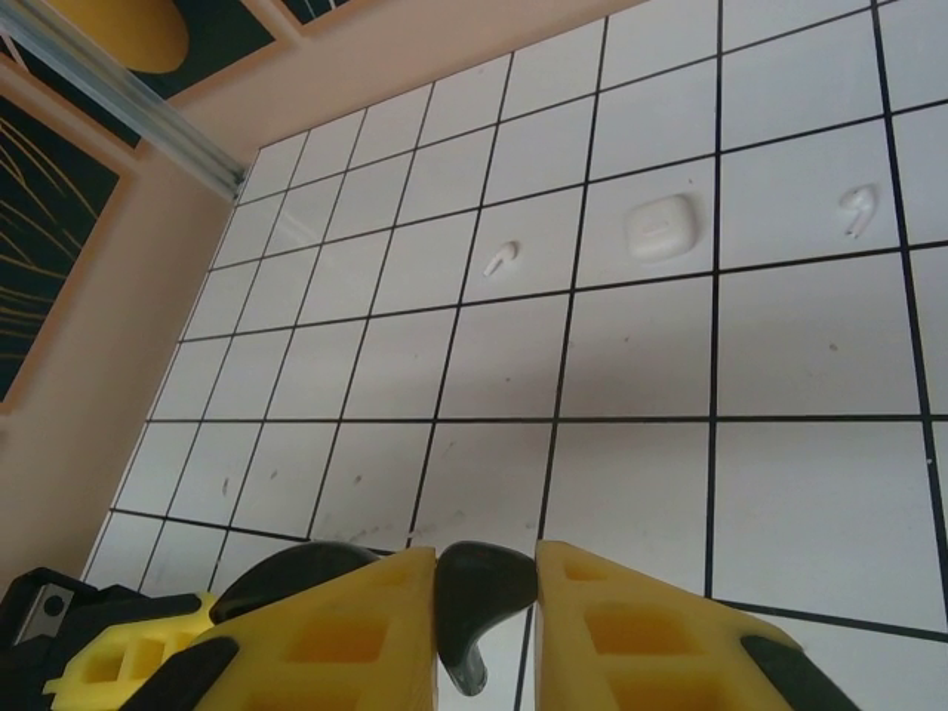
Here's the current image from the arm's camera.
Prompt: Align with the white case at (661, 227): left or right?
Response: right

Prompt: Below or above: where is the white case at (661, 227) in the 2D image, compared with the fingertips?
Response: above

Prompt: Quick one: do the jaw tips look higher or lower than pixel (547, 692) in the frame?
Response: higher

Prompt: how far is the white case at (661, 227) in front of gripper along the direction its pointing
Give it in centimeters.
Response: 31.9

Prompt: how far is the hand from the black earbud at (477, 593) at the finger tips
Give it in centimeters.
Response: 0.4

